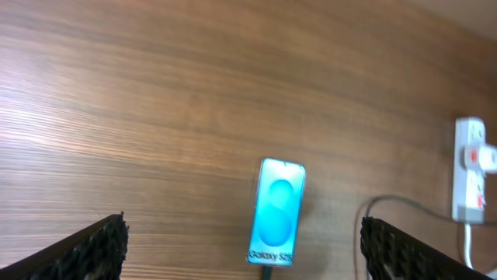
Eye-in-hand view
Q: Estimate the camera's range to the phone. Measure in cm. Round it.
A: About 36 cm
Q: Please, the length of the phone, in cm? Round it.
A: About 15 cm
